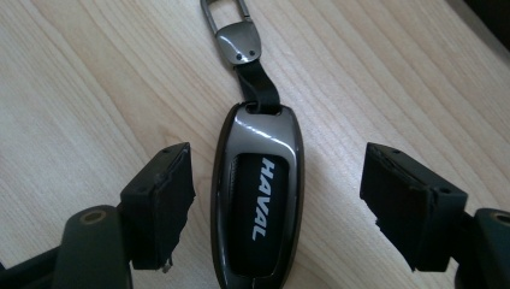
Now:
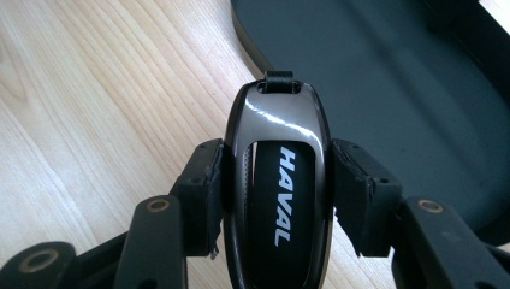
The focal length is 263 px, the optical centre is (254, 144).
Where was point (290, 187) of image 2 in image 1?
moved
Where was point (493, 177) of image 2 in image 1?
out of view
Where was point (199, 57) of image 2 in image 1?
out of view
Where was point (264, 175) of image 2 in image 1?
moved
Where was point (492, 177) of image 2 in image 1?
out of view
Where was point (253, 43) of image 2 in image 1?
out of view
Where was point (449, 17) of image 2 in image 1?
out of view
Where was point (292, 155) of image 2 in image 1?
moved
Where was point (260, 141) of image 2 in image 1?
moved
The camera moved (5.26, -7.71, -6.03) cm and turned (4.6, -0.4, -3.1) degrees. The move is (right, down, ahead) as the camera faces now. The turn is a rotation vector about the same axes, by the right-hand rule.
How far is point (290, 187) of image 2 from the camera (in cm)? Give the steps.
In image 1: it moved, so can't triangulate
Estimated depth ≈ 8.2 cm
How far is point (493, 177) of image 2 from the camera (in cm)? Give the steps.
In image 1: out of view, so can't triangulate
Estimated depth ≈ 20.6 cm
